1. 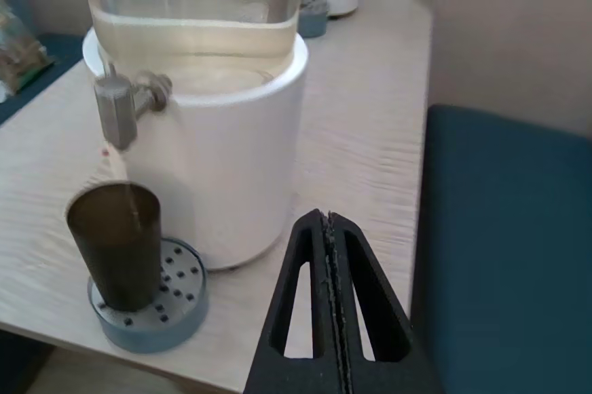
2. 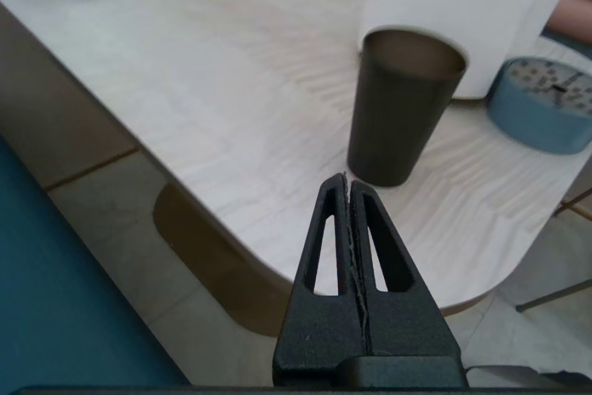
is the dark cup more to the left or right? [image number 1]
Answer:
Left.
